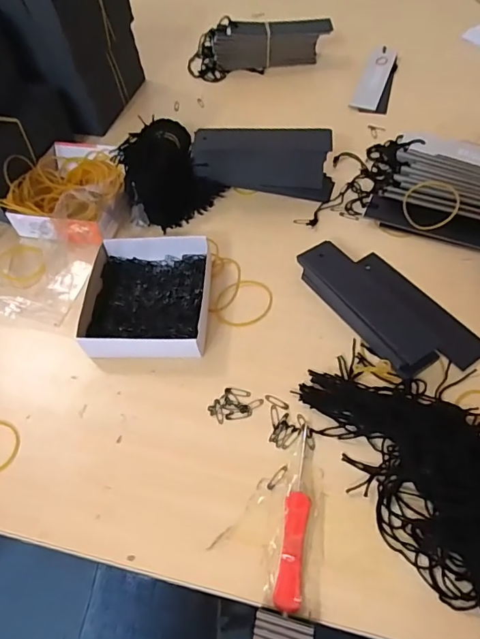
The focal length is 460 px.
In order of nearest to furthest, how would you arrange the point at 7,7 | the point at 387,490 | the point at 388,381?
the point at 387,490, the point at 388,381, the point at 7,7

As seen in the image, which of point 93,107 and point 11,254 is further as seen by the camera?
point 93,107

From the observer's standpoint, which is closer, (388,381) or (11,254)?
(388,381)

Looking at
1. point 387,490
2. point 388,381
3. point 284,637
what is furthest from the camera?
point 388,381

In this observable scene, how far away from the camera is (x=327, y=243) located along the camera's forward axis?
1.305 feet

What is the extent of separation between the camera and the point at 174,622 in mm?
395

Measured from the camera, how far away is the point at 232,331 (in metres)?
0.379

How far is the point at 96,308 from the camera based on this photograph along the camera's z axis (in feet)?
1.286

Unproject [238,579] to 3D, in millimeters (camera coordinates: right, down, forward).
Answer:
(-1, 158, 280)

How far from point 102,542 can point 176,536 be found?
48 mm

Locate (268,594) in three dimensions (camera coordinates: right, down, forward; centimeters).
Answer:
(1.7, 16.3, 27.3)

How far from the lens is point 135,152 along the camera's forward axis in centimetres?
42.8

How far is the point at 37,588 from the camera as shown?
35.39 inches

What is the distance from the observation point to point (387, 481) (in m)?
0.299

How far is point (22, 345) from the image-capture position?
38.5 centimetres

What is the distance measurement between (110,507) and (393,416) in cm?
20.3

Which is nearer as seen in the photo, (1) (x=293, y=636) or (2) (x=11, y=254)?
(1) (x=293, y=636)

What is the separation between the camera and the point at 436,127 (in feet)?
1.675

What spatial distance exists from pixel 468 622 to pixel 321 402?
0.492 ft

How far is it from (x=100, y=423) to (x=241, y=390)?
4.25 inches

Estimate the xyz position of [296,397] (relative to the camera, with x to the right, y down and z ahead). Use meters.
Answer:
(0.041, 0.057, 0.340)

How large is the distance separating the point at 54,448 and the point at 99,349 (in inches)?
3.11

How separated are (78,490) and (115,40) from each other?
18.70 inches
